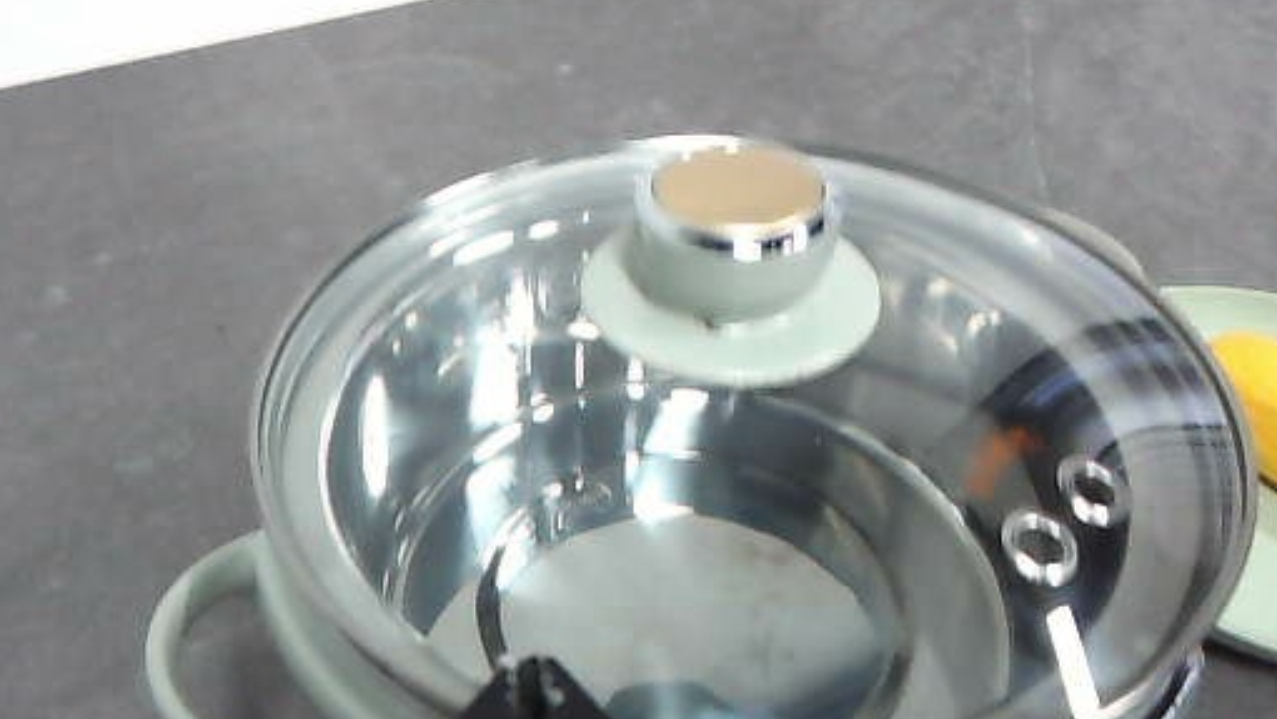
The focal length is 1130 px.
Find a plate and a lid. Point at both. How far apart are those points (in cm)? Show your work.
Plate: at (1268, 622), depth ≈ 40.6 cm
Lid: at (855, 477), depth ≈ 37.4 cm
Offset across the image ≈ 16.4 cm
Depth offset = 40.6 − 37.4 = 3.2 cm
Straight-line distance = √(offset across the image² + depth offset²) = √(16.4² + 3.2²) = 16.7 cm
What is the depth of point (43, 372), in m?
0.516
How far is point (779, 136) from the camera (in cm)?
64.8
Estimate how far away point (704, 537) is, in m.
0.392
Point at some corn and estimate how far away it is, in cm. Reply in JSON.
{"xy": [1273, 379], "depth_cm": 44.7}
